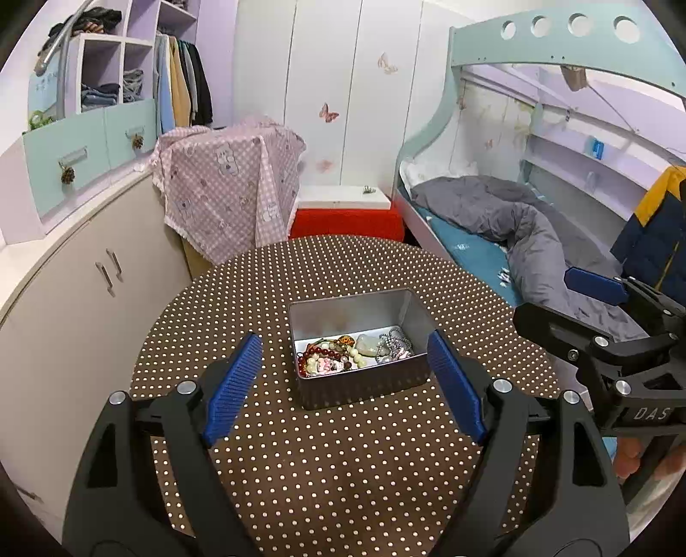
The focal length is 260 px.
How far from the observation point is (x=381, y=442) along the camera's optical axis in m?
0.21

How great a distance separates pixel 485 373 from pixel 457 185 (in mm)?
1587

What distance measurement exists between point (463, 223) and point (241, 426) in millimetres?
1277

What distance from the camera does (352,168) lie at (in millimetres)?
1676

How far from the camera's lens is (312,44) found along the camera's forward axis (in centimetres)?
115.9

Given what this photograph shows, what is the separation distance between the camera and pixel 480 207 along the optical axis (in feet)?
4.02

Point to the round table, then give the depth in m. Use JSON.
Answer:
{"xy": [343, 463], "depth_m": 0.192}

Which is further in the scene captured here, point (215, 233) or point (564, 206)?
point (564, 206)

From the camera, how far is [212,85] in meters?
1.14

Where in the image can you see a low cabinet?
(64, 321)

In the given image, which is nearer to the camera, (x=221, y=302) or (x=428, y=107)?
(x=221, y=302)

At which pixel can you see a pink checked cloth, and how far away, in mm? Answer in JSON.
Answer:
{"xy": [227, 189], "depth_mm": 933}

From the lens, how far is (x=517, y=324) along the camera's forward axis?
0.349 feet

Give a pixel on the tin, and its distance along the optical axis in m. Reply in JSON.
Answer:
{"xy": [360, 386], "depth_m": 0.227}

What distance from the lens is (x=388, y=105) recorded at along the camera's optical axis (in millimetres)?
1447

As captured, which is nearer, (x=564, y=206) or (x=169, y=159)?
(x=169, y=159)

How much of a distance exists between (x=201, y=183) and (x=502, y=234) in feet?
4.44

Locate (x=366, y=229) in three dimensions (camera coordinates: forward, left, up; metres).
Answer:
(1.558, -0.130, 0.212)

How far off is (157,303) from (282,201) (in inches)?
29.36

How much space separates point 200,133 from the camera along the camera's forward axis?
97.2cm

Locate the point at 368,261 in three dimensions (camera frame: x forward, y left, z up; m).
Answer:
(0.457, -0.042, 0.007)

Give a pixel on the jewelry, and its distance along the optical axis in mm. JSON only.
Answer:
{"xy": [354, 351], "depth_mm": 293}
